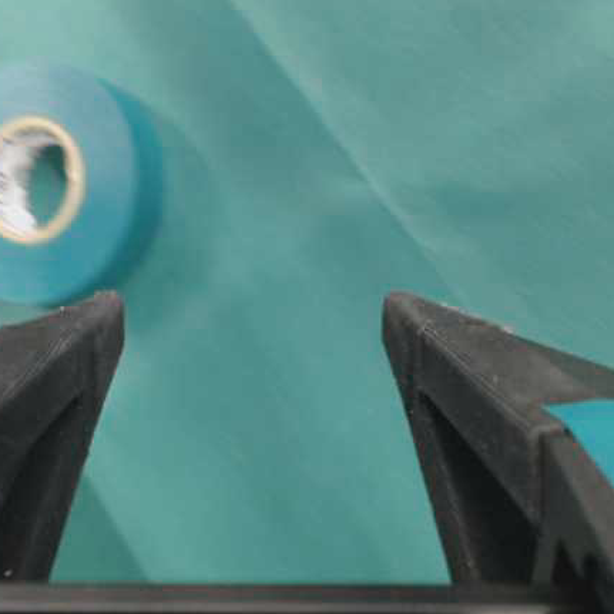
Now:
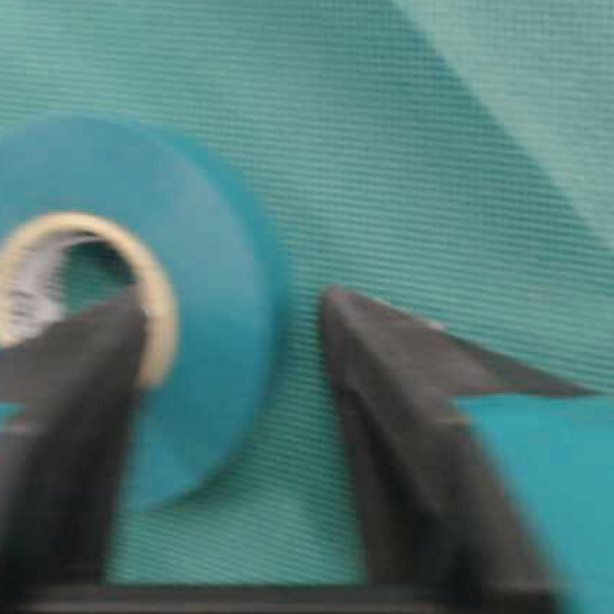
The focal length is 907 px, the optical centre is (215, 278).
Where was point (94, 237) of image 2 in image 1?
[43, 139]
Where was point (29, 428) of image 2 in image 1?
on the gripper
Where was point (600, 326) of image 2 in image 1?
[328, 202]
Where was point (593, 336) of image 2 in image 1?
[324, 208]
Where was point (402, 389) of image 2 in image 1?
on the gripper
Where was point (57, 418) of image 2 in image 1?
on the gripper
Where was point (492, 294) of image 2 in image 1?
[271, 185]
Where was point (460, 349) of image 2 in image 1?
on the gripper
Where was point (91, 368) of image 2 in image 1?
on the gripper
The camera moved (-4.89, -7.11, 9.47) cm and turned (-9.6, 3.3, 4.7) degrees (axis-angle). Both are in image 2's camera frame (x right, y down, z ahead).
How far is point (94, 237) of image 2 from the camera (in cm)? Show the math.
Match in image 1: (43, 139)
Lens distortion: small
Corrected for the turn = (43, 139) rotated by (9.6, -3.3, -4.7) degrees = (-38, -7)
Shift in y = -7 − 237 = -244 px
Pixels from centre = -7 − 278 = -285 px
Depth = (focal length × move down − pixels from centre × move ahead) ÷ shift = (907 × (-7.11) − (-285) × 9.47) ÷ (-244) = (-6448.77 − (-2698.95)) ÷ (-244) = -3749.82 ÷ (-244) = 15.4 cm
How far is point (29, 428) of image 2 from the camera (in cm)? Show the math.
Match in image 1: it moves with the camera, so can't triangulate
Estimated depth ≈ 9.2 cm
